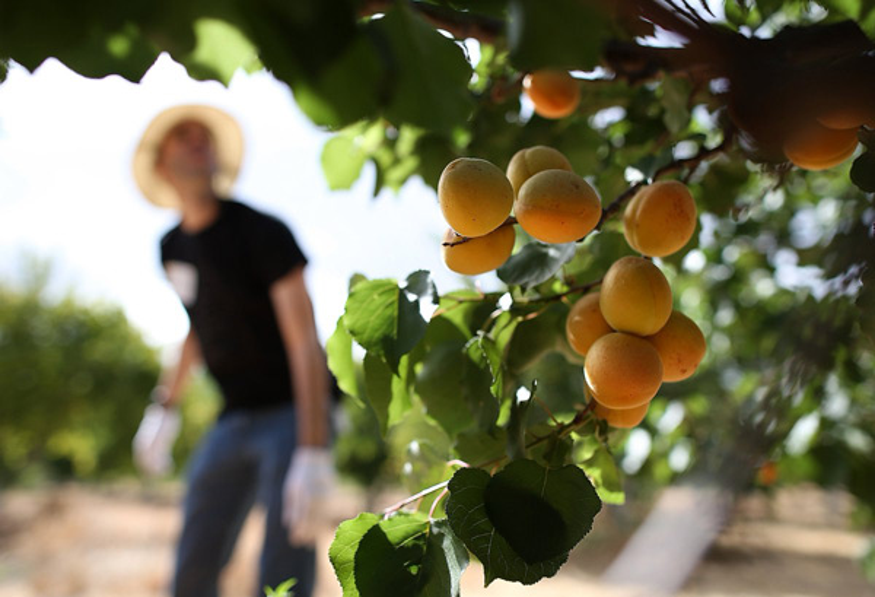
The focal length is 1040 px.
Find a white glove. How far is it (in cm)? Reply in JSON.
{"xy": [306, 492], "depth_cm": 228.2}
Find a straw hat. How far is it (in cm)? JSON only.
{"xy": [223, 151], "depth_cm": 326.8}
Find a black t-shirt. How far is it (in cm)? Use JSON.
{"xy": [236, 299], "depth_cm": 252.7}
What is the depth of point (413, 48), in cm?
108.7
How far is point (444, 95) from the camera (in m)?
1.080
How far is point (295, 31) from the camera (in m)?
1.013
